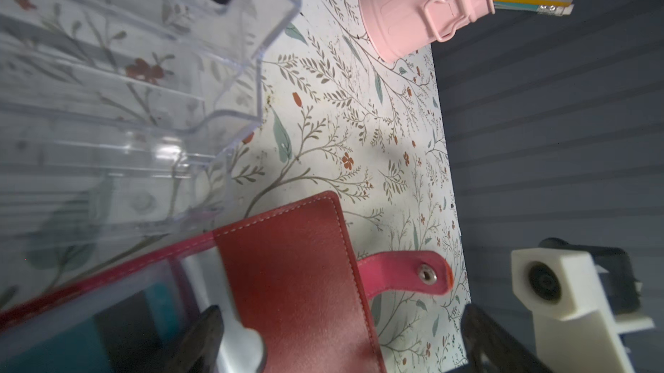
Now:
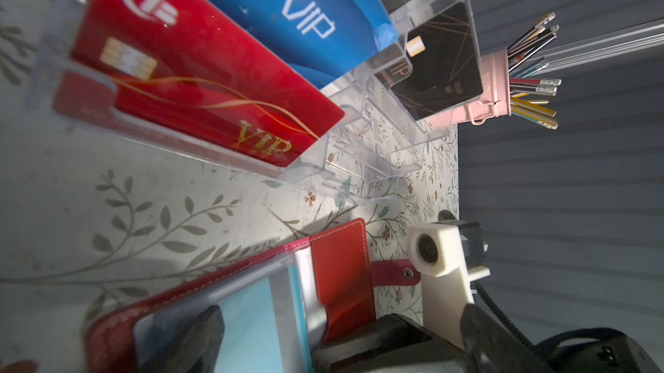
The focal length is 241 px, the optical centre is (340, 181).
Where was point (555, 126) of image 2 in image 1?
[568, 8]
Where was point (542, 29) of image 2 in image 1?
out of view
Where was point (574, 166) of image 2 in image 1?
[593, 78]
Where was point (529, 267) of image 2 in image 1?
[548, 221]
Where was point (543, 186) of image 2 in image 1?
[554, 115]
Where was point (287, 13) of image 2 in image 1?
out of view
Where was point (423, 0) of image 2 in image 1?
out of view
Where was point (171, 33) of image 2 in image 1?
out of view
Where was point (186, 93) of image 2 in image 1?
out of view
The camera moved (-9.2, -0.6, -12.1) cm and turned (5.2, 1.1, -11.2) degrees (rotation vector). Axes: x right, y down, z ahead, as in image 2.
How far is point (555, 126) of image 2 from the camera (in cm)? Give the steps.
Same point in image 1: (568, 8)
Lens distortion: small, but non-square pixels can throw off triangulation
Depth by eye ≈ 33.3 cm
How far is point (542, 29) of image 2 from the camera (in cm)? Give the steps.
Same point in image 1: out of view, so can't triangulate
Depth by eye ≈ 31.4 cm
